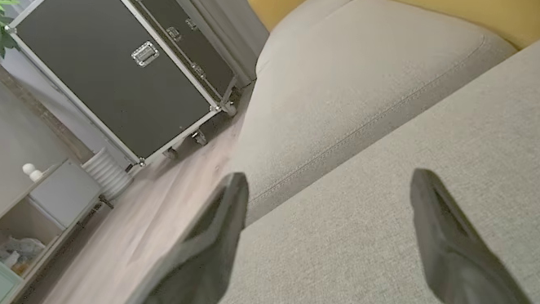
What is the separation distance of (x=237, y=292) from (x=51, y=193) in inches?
107.86

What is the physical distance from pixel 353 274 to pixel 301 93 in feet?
1.881

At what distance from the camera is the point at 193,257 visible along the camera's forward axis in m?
0.082

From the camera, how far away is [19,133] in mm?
3273

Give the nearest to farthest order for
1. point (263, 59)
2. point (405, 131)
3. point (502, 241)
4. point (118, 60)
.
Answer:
point (502, 241) → point (405, 131) → point (263, 59) → point (118, 60)

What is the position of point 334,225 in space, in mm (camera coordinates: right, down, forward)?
(56, 64, 346)

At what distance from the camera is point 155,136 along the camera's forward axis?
2.838 m

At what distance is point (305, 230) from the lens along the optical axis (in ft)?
1.227

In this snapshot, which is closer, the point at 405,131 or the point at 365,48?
the point at 405,131

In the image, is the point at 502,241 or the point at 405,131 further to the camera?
the point at 405,131

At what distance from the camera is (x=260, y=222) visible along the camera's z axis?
47.2cm

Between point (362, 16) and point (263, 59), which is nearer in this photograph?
point (362, 16)

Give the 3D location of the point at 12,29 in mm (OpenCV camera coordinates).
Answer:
(-1533, -732, 2589)

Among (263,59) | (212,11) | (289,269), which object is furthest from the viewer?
(212,11)

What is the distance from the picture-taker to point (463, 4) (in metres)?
0.685

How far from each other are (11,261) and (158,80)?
132.4 centimetres

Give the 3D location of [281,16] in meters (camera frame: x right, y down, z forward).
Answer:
(0.082, -0.912, 2.728)

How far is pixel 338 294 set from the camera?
27.3 cm

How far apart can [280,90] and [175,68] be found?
1.800 metres

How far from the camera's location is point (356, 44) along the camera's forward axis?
2.811ft

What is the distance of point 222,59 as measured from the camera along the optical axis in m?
3.496

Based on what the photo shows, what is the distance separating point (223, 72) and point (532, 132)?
309.5 cm

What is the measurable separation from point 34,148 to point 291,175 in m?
3.237
